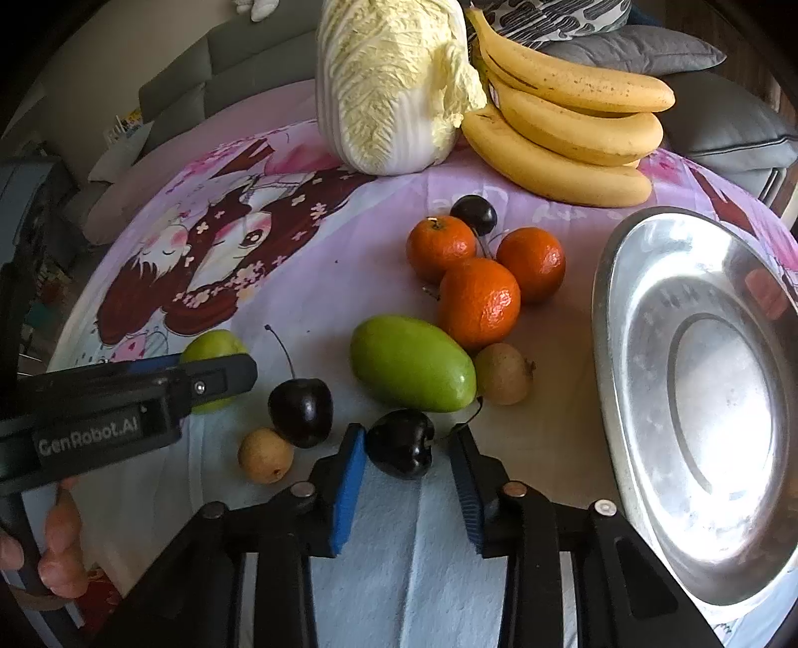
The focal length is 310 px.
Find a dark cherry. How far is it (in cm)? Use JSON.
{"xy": [399, 443], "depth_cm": 10.8}
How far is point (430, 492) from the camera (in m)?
0.11
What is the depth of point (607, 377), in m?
0.09
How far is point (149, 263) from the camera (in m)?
0.23
